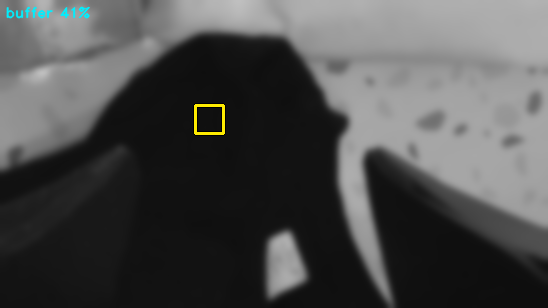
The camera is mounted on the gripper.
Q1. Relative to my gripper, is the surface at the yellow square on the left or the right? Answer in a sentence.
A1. Compared with the jaws, the surface at the yellow square is off to the left.

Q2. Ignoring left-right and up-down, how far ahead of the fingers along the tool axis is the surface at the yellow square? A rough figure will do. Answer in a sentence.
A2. Ignoring sideways offset, the surface at the yellow square is ahead of the fingertips along the approach axis by 6 centimeters.

